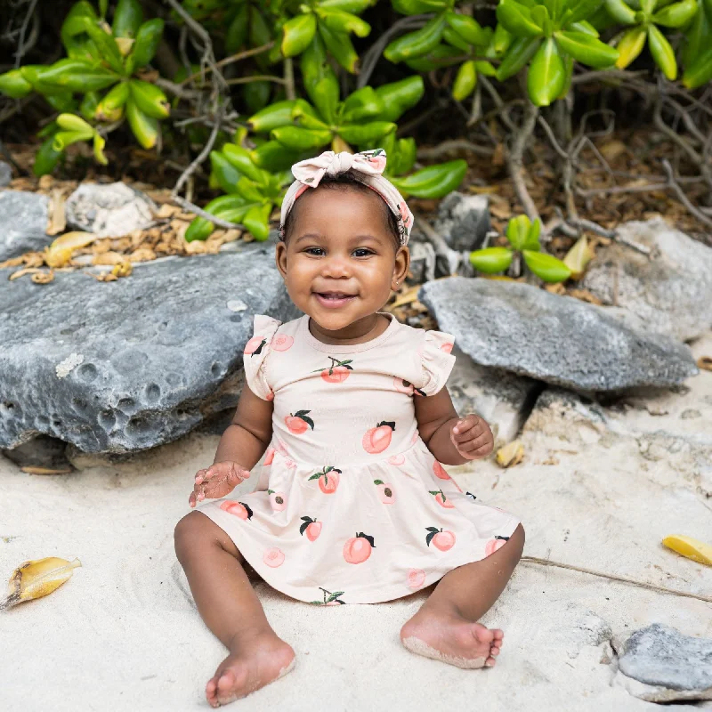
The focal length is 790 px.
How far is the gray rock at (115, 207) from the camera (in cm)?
329.3
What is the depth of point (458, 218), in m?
3.361
